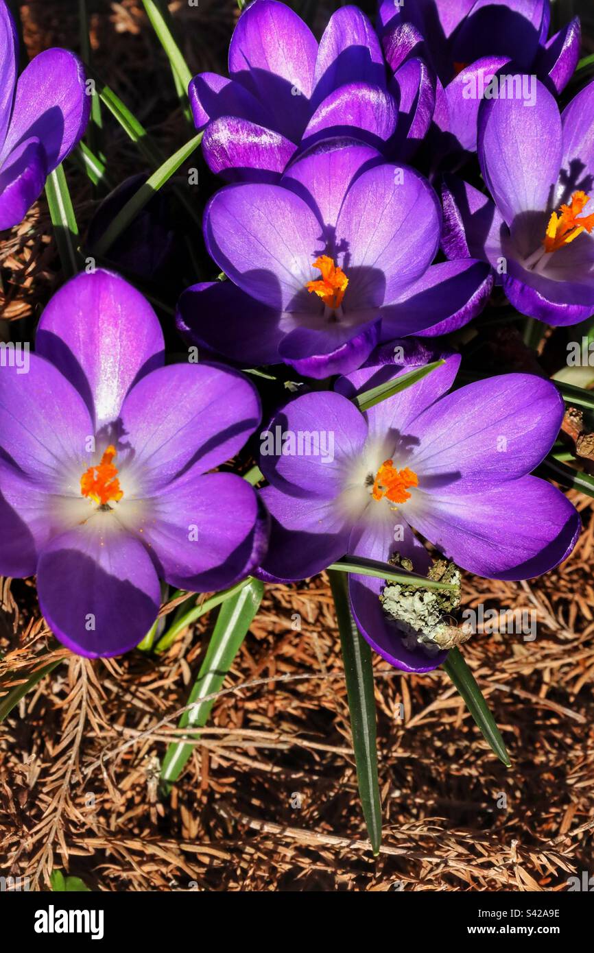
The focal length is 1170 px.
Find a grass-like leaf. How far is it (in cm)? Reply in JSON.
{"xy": [361, 707], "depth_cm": 25.8}
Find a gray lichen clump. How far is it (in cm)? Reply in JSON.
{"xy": [426, 608], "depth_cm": 24.6}
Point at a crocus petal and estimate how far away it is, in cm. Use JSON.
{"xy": [501, 528], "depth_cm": 25.6}
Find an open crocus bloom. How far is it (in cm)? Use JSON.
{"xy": [415, 481], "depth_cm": 25.3}
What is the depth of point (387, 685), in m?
0.315
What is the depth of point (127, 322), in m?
0.238
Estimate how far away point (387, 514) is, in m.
0.263
